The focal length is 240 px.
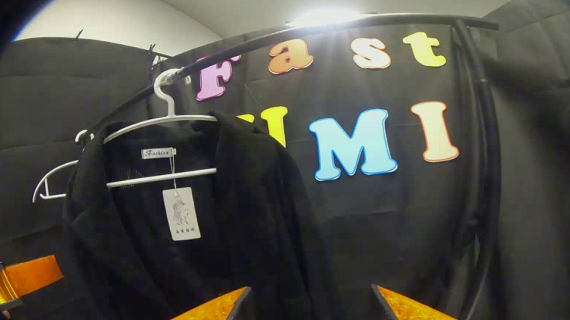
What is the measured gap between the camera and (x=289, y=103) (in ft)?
3.480

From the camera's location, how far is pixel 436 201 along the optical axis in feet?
2.570

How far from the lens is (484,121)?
2.277 feet

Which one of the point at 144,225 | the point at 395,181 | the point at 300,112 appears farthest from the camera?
the point at 300,112

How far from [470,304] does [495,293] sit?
17.3 cm

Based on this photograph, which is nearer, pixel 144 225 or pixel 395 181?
pixel 144 225

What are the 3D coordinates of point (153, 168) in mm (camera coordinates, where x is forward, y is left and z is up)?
(330, 207, -7)

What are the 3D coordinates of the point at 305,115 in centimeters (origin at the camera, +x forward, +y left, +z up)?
(102.7, -8.6, 22.3)

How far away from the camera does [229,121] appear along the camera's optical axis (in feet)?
1.184

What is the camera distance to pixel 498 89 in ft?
1.953

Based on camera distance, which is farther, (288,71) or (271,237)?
(288,71)

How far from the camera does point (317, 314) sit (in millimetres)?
378

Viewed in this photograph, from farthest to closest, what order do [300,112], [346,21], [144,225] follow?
[300,112] → [144,225] → [346,21]

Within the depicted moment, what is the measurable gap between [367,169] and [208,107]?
858 millimetres

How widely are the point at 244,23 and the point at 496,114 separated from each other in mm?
2959

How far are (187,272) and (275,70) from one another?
1.055m

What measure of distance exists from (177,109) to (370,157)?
1011 mm

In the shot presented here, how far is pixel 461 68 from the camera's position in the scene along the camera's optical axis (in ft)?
2.598

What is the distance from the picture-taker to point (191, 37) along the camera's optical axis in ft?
7.570

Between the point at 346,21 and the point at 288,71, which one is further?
the point at 288,71

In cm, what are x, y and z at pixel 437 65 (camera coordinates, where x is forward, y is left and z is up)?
(84.6, -67.6, 53.1)

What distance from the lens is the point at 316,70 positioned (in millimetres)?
1041

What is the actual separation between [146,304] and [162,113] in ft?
3.750
